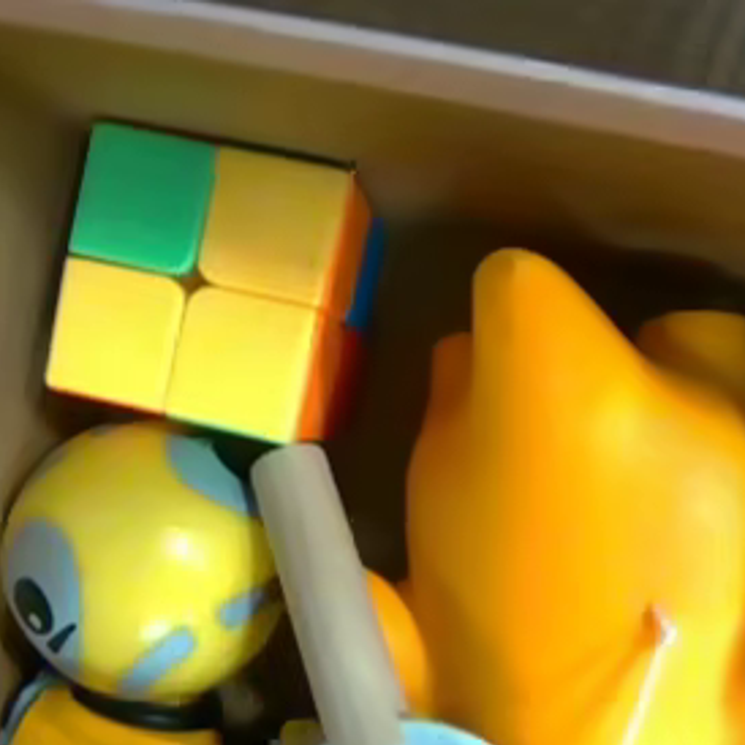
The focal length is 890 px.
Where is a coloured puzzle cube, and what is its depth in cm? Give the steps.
Position in the image: (227, 235)
Edges: (190, 419), (244, 150)
Size in pixels = √((244 - 190)² + (419 - 150)²) = 274 px
Actual size ≈ 4.9 cm
Depth = focal length × actual size / size in pixels = 890 × 4.9 / 274 = 15.9 cm
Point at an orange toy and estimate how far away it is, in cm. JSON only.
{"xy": [588, 512], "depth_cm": 13.9}
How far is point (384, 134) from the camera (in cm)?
13.1
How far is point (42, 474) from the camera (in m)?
0.17
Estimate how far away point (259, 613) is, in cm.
17.4
